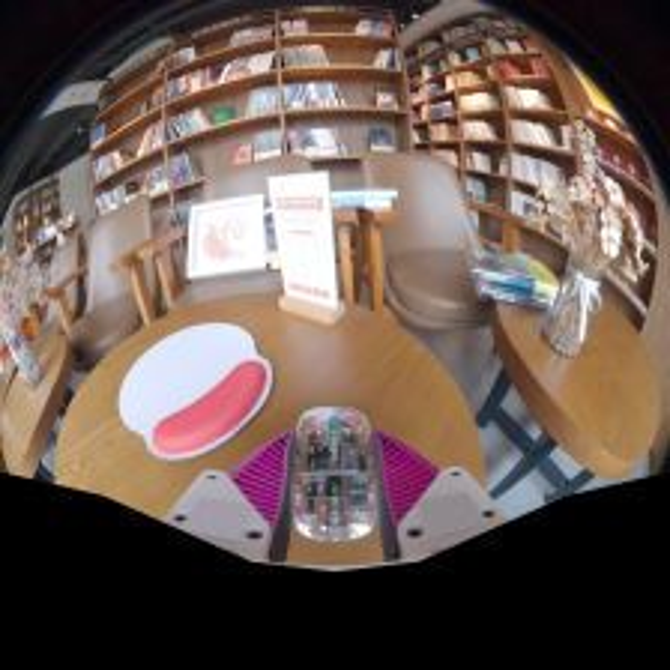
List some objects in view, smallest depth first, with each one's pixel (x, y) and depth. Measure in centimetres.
- white sign: [300, 204]; 32.7 cm
- wooden sign base: [297, 306]; 42.6 cm
- book: [486, 288]; 43.2 cm
- brown leather chair: [426, 279]; 73.7 cm
- white sign: [225, 234]; 85.1 cm
- book: [381, 139]; 152.8 cm
- book: [243, 151]; 157.6 cm
- book: [474, 186]; 224.4 cm

